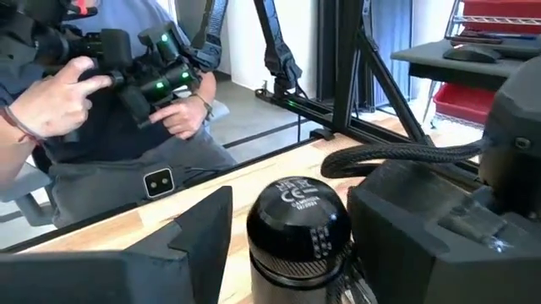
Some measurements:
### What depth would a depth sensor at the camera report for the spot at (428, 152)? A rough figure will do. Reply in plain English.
The range from the camera to the spot at (428, 152) is 13 cm.

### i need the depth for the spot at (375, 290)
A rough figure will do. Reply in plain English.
The estimated depth of the spot at (375, 290) from the camera is 8 cm.

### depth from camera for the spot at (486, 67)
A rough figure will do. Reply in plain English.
Measured from the camera, the spot at (486, 67) is 68 cm away.

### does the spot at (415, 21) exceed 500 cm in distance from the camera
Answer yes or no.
No.

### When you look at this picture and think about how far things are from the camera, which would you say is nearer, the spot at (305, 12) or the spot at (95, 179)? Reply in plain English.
The nearer to the camera, of the spot at (305, 12) and the spot at (95, 179), is the spot at (95, 179).

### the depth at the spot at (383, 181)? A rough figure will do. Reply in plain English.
The camera is separated from the spot at (383, 181) by 13 cm.

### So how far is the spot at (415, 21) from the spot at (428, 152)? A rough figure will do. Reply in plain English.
The straight-line distance between the spot at (415, 21) and the spot at (428, 152) is 367 cm.

